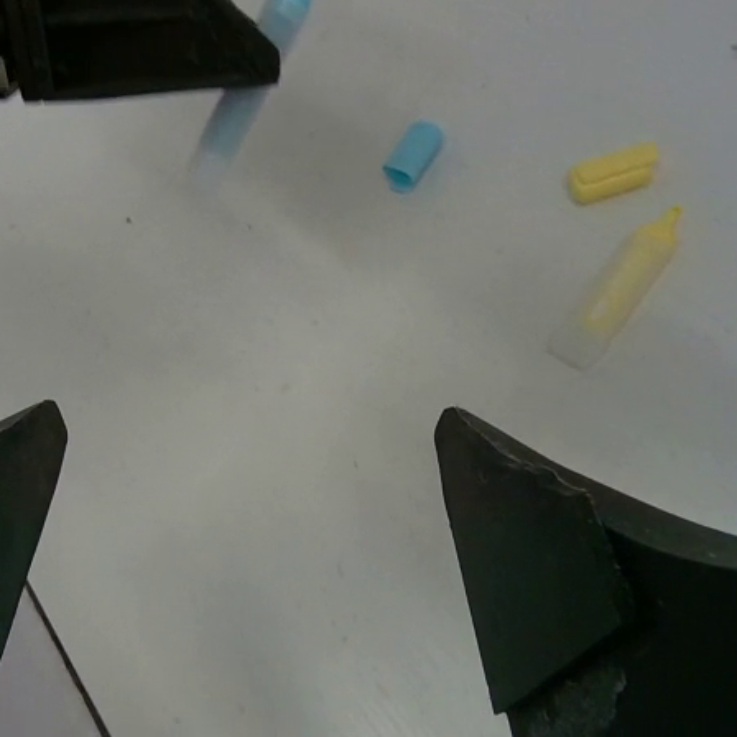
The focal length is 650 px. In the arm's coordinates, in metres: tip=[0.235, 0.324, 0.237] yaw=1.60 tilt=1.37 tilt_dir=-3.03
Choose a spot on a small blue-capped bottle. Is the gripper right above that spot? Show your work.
Small blue-capped bottle: at (287, 5)
Where the gripper would land: (414, 564)
Gap right in the image ≈ 0.007 m (measured parallel to the ground, though from here the point appears left of the landing spot)
Gap up in the image ≈ 0.155 m
Image right, in the arm's axes = (cos(yaw), sin(yaw)) = (cos(1.60), sin(1.60)) = (-0.029, 1.000)
Image up, in the arm's axes = (-sin(yaw), cos(yaw)) = (-1.000, -0.029)
Move = gap right × image right + gap up × image up = 0.007 × (-0.029, 1.000) + 0.155 × (-1.000, -0.029) = (-0.155, 0.003) m
New position = tip + move = (0.235, 0.324) + (-0.155, 0.003) = (0.080, 0.327) m
Length of the move = √((-0.155)² + 0.003²) = 0.155 m
Lined up (within 0.02 m)? 0.155 ≥ 0.02, so no
